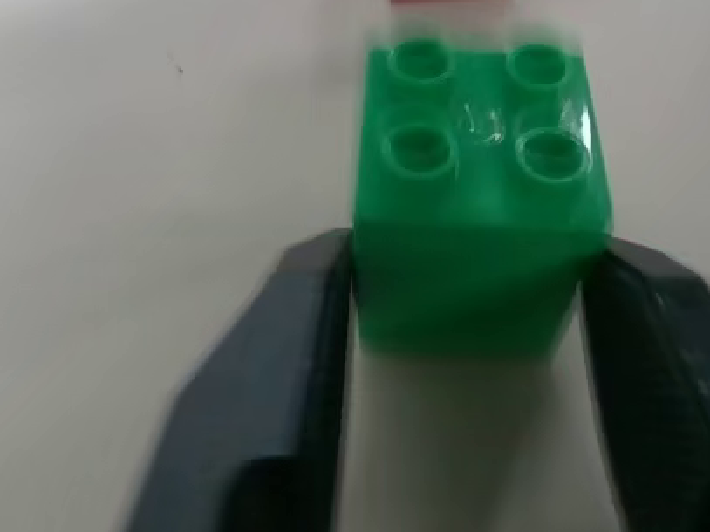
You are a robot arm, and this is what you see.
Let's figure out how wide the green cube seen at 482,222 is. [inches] My estimate is 1.3 in.
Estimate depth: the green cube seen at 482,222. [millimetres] It's roughly 86 mm from the lens.
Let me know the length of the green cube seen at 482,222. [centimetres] About 4.6 cm, I think.
